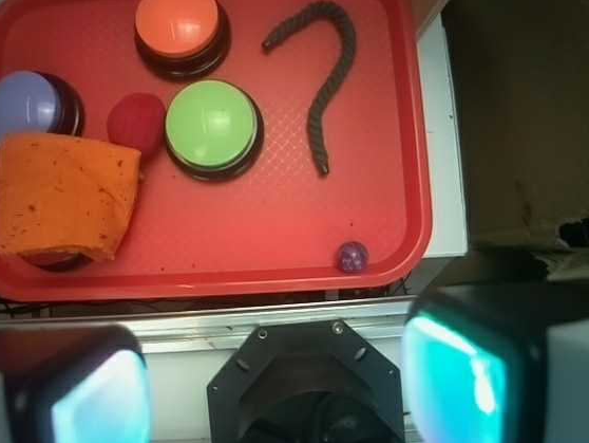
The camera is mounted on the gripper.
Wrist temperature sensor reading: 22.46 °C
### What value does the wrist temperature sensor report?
22.46 °C

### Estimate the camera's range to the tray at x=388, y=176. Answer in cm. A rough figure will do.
roughly 32 cm

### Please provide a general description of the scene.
A red tray holds several round push buttons with dark bases, a folded orange cloth, a dark red ball, a curved length of dark rope and a small purple ball. The tray rests on a pale surface, with a metal rail along its near side. Parts of the gripper are visible along the bottom of the photo, and the area to the right is dark.

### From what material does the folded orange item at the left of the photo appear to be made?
Fabric or cloth

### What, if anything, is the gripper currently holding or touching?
The gripper does not appear to be holding or touching any object.

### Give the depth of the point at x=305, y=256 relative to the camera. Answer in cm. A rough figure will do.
roughly 31 cm

